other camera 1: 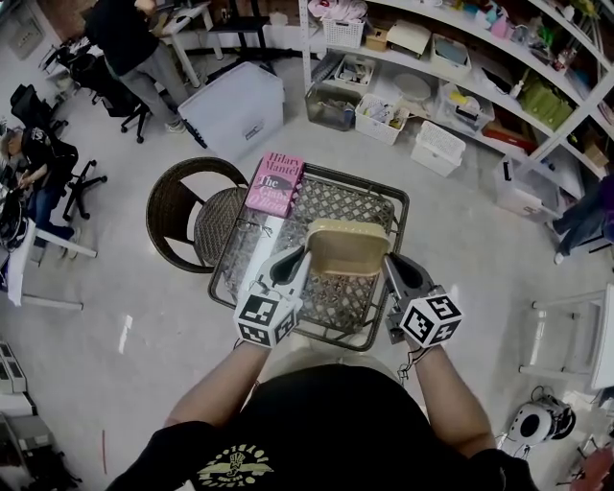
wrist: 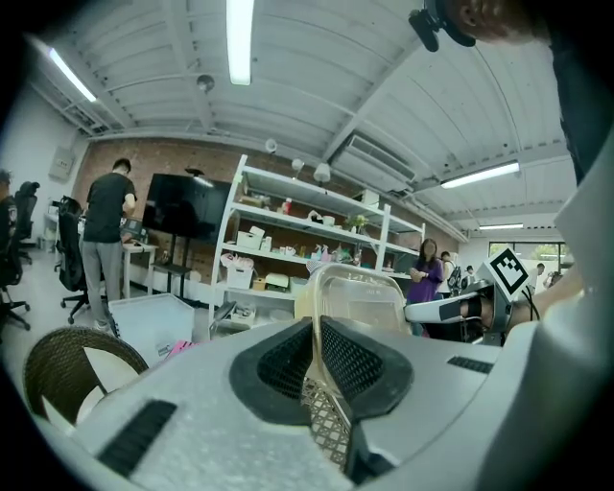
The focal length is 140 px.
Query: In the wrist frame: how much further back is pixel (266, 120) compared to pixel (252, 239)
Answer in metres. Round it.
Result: 0.3 m behind.
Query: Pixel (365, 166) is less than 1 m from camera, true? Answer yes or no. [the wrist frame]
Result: no
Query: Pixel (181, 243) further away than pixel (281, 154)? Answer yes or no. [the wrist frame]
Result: no
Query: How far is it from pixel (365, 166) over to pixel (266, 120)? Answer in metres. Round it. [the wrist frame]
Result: It's about 1.7 m.
